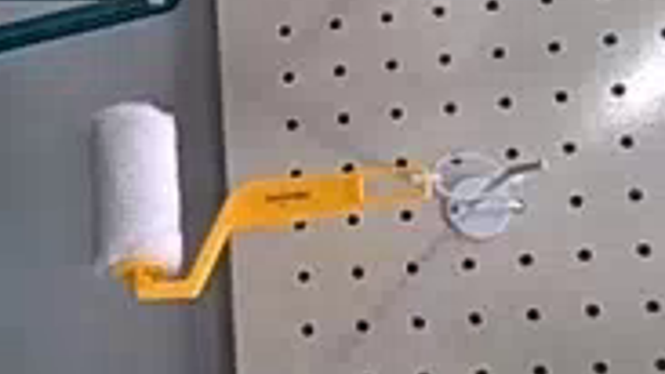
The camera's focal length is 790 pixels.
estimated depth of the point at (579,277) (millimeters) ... 430
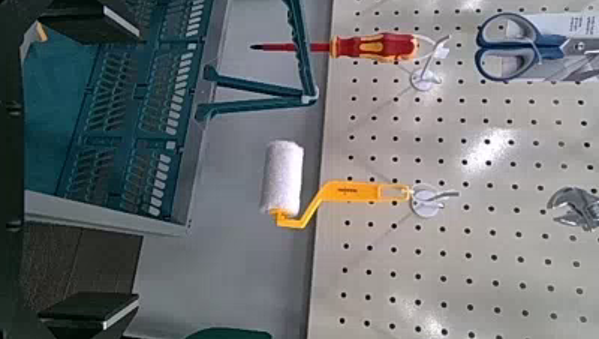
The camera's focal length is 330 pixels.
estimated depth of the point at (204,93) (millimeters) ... 338
